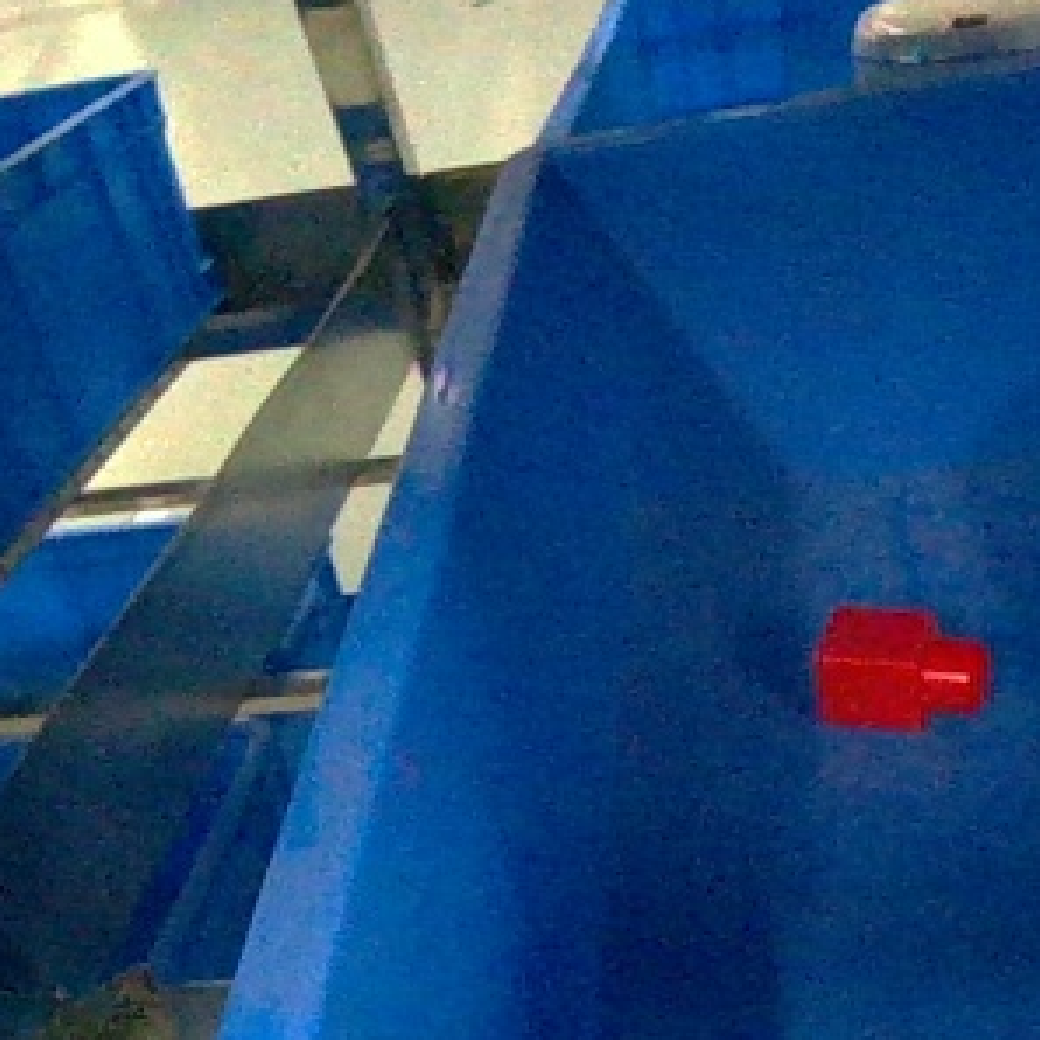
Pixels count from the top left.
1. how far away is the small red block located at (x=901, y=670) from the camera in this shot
Around 495 mm
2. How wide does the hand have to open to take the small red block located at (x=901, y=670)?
Around 61 mm
